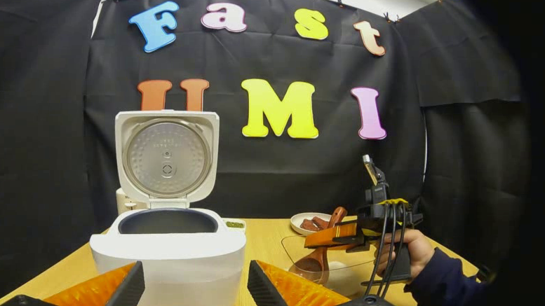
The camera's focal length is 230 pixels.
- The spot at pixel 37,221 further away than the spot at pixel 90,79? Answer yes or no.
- No
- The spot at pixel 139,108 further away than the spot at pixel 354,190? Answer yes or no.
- No
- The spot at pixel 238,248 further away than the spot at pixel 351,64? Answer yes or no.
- No
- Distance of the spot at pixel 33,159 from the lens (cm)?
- Approximately 43.3 cm
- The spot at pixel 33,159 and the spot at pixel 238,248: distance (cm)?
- Approximately 79.4 cm
